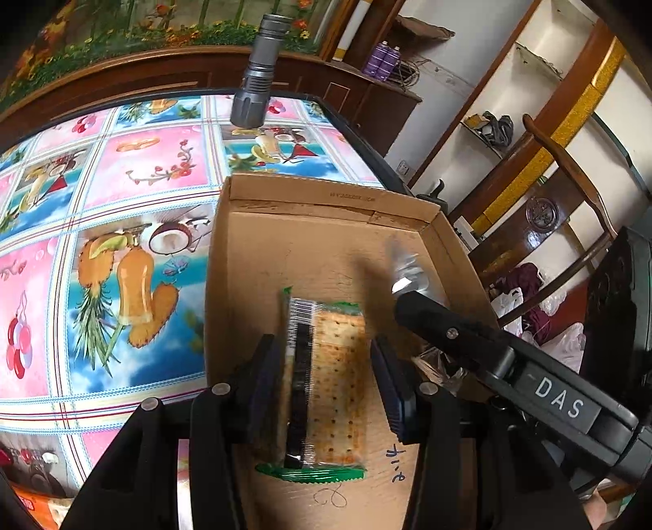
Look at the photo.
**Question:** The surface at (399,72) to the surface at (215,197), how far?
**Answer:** approximately 1354 millimetres

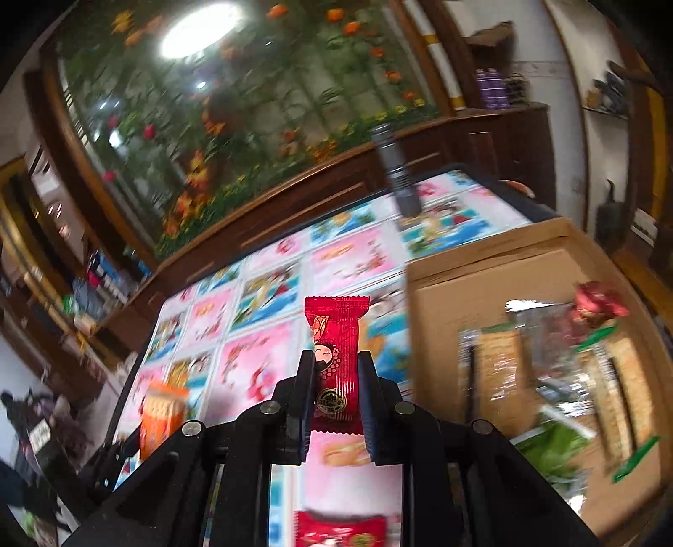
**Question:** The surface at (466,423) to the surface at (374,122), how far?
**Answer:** approximately 1281 millimetres

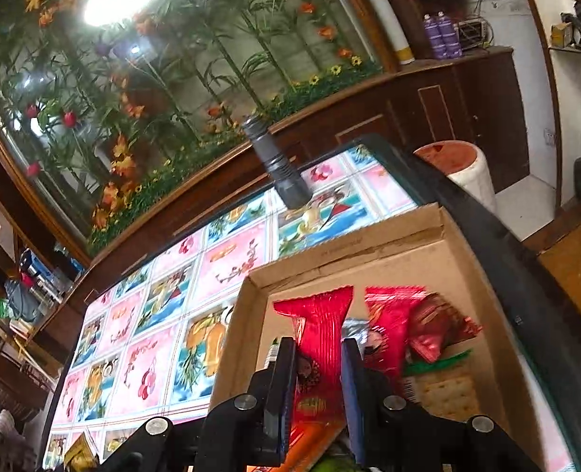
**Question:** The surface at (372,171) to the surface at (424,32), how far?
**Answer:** approximately 1103 millimetres

